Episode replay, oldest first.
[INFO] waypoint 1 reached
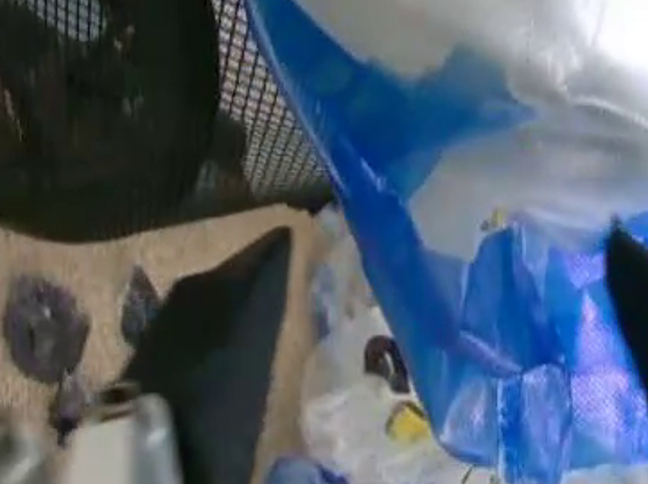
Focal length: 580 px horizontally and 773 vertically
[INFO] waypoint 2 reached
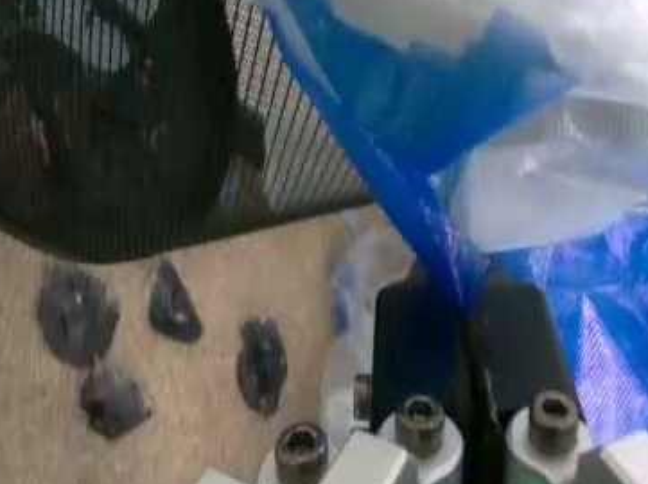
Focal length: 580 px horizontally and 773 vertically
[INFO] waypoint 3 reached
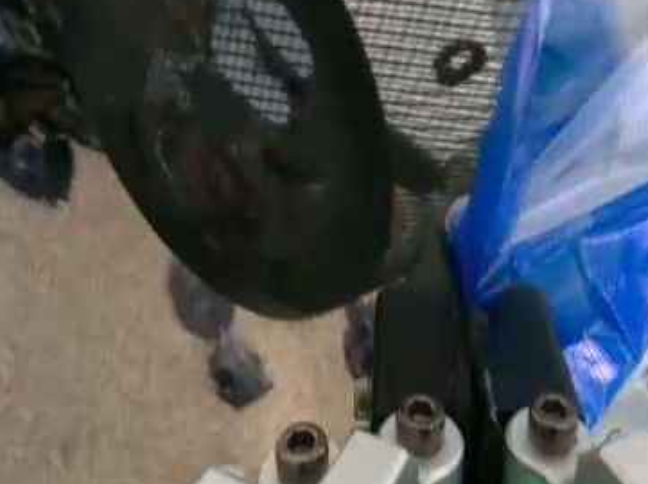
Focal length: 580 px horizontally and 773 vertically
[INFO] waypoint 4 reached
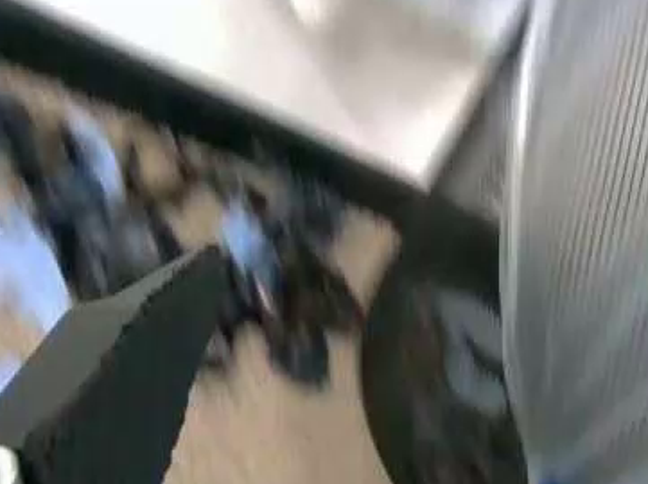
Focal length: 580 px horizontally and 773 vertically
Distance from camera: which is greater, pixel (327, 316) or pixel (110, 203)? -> pixel (327, 316)
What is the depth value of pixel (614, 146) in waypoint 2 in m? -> 0.109
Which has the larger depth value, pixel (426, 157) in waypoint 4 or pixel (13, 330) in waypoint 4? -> pixel (426, 157) in waypoint 4
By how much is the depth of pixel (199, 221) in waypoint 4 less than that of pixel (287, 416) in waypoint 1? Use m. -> 0.093
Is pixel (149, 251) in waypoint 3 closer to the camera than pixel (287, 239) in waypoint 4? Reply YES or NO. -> YES
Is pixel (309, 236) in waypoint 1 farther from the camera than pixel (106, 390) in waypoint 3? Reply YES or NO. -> YES
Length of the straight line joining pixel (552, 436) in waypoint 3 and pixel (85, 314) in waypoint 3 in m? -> 0.360
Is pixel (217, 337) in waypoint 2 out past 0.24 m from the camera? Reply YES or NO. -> YES
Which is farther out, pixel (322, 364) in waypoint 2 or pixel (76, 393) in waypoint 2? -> pixel (322, 364) in waypoint 2
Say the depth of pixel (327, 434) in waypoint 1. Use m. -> 0.556
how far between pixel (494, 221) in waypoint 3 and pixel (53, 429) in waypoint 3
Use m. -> 0.314
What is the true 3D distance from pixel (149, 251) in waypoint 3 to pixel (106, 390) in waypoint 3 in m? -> 0.090
